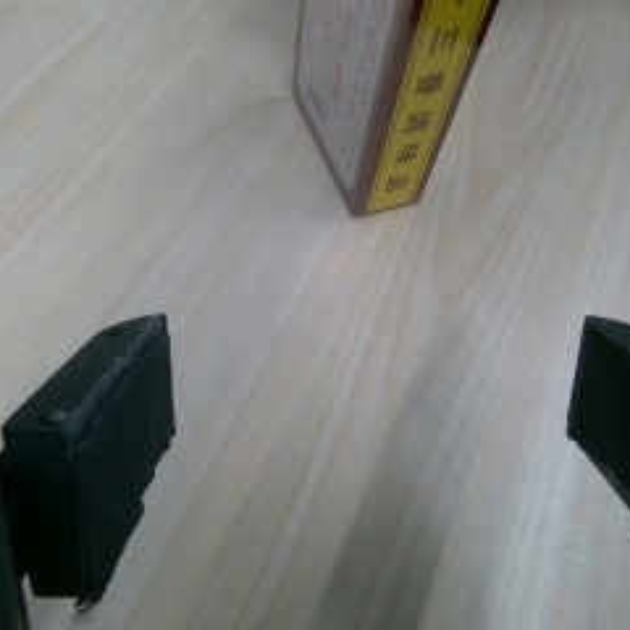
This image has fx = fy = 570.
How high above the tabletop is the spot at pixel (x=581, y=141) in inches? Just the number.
0.0
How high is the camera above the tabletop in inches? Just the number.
5.6
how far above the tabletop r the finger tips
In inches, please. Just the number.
1.6
